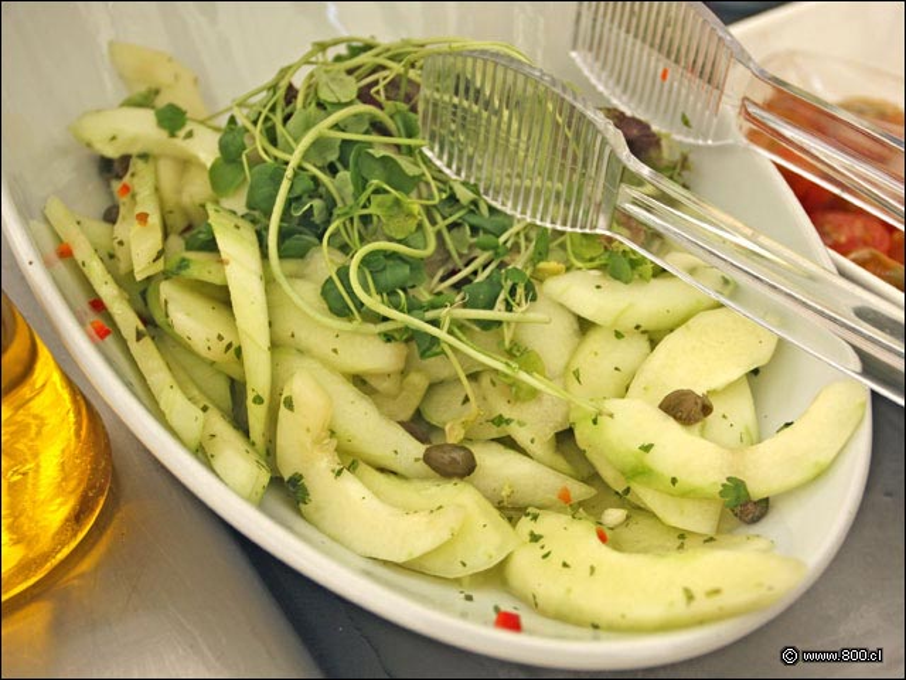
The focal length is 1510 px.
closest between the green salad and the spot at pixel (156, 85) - the green salad
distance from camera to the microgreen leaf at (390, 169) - 37.1cm
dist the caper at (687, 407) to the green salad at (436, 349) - 5.9cm
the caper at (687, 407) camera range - 33.0cm
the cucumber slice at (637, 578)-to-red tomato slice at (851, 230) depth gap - 11.7cm
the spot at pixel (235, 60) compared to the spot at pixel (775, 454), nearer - the spot at pixel (775, 454)
